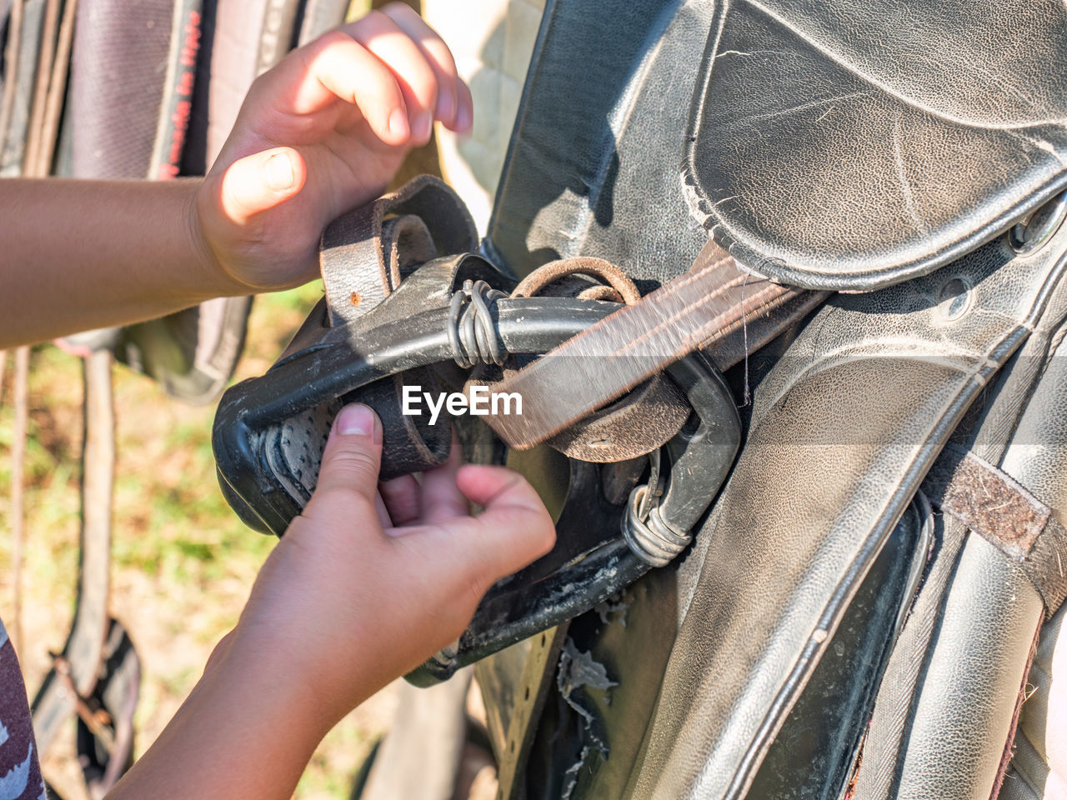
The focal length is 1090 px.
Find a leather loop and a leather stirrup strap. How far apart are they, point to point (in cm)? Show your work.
Leather loop: at (389, 243), depth ≈ 42.6 cm
Leather stirrup strap: at (636, 345), depth ≈ 36.8 cm
Difference across the image ≈ 10.0 cm
Depth difference = 42.6 - 36.8 = 5.8 cm
Straight-line distance = √(difference across the image² + depth difference²) = √(10.0² + 5.8²) = 11.6 cm
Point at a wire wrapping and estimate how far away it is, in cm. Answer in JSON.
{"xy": [473, 324], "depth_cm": 37.5}
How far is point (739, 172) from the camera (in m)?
0.386
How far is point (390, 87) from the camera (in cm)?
44.3
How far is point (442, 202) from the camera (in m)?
0.481
